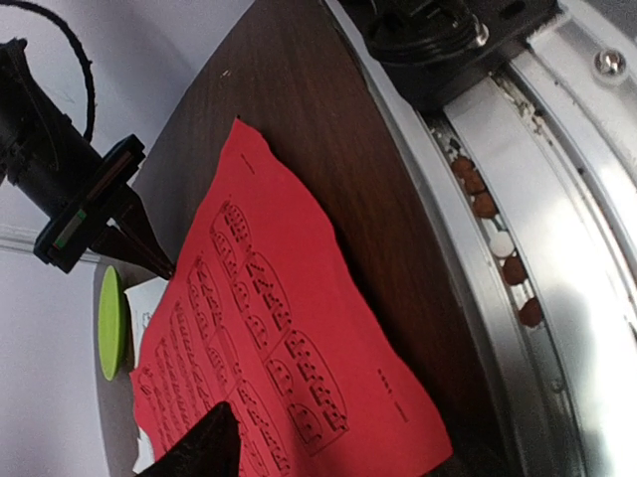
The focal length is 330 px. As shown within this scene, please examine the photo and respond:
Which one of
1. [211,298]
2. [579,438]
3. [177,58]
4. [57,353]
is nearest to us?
[579,438]

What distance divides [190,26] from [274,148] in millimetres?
262

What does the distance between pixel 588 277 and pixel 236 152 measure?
19.7cm

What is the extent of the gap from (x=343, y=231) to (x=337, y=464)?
94 mm

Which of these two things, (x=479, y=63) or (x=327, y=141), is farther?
(x=327, y=141)

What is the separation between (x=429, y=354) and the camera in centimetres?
10.0

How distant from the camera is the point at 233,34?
268mm

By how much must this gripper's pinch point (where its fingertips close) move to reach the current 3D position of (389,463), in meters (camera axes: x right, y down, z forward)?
(0.020, 0.022, 0.006)

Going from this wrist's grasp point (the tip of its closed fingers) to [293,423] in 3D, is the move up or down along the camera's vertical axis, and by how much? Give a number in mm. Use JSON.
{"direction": "down", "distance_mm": 23}

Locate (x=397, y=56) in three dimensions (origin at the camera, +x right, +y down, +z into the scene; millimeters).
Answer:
(24, -67, 102)

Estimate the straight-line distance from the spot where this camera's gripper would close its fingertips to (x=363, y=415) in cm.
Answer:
2.2

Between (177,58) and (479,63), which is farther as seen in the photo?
(177,58)

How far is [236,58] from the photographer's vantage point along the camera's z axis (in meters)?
0.24

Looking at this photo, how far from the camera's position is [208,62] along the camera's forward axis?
296 millimetres

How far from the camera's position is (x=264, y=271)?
0.16 meters

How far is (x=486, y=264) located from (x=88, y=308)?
2.545ft

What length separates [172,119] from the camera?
33.9 centimetres

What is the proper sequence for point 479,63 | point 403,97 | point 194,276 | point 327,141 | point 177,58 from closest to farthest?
point 479,63 → point 403,97 → point 327,141 → point 194,276 → point 177,58

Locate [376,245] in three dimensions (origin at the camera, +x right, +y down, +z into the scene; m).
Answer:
(0.018, -0.001, 0.121)

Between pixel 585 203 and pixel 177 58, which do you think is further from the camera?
pixel 177 58

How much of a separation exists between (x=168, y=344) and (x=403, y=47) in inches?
9.89

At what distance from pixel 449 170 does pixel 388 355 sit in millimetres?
65

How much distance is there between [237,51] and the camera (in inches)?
9.75

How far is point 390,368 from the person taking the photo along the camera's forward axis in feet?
0.35

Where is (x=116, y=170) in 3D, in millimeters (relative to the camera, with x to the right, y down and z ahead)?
(-135, -51, 182)

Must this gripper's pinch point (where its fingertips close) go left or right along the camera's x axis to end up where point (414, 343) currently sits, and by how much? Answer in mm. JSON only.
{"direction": "right", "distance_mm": 27}

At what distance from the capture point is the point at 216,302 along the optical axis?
0.19 m
